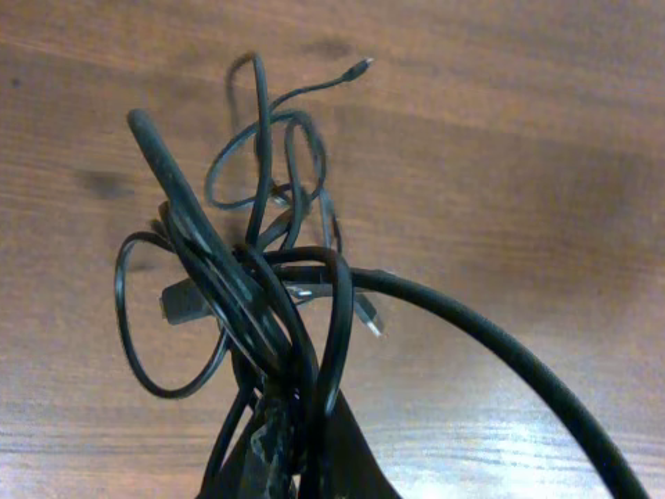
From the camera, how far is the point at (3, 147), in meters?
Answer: Roughly 0.283 meters
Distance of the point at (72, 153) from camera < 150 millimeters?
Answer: No
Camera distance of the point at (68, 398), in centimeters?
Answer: Roughly 30.0 centimeters
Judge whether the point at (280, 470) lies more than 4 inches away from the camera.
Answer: No
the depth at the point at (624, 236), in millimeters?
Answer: Roughly 386 millimeters
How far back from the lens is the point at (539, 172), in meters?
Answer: Roughly 0.366 meters
